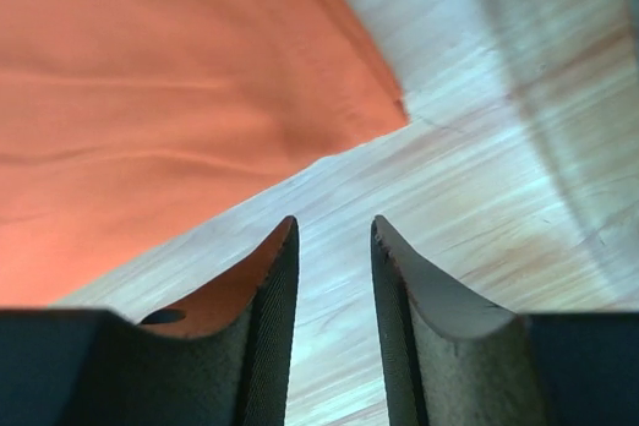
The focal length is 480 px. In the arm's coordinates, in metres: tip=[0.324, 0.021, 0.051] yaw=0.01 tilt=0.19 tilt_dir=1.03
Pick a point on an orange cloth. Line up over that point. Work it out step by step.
Orange cloth: pixel (160, 55)
Going straight down, the gripper lands at: (326, 158)
Error right in the picture ≈ -0.049 m
Error up in the picture ≈ 0.045 m
Picture right, in the arm's axes = (cos(yaw), sin(yaw)) = (cos(0.01), sin(0.01)) = (1.000, 0.010)
Picture up, in the arm's axes = (-sin(yaw), cos(yaw)) = (-0.010, 1.000)
Move = error right · picture right + error up · picture up = -0.049 · (1.000, 0.010) + 0.045 · (-0.010, 1.000) = (-0.049, 0.045) m
New position = tip + move = (0.324, 0.021) + (-0.049, 0.045) = (0.275, 0.066) m
Length of the move = √((-0.049)² + 0.045²) = 0.067 m
Lined up before the move (within 0.02 m)? 0.067 ≥ 0.02, so no
